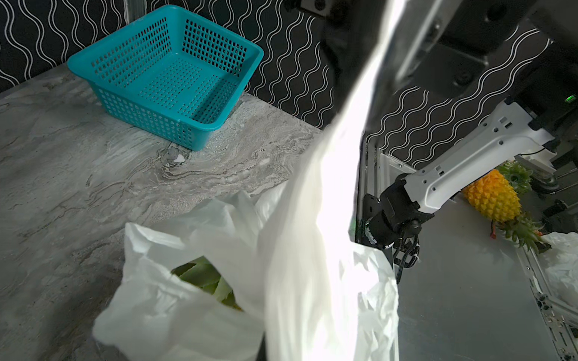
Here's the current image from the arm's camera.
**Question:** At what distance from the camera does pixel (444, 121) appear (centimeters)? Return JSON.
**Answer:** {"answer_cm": 66.4}

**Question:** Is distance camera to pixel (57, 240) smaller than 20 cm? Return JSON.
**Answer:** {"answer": false}

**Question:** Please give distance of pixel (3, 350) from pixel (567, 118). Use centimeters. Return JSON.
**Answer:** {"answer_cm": 69.2}

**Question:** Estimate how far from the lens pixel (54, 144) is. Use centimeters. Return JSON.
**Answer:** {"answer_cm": 42.6}

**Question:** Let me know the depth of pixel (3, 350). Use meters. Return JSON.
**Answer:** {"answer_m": 0.285}

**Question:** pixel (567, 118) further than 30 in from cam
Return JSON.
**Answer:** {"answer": false}

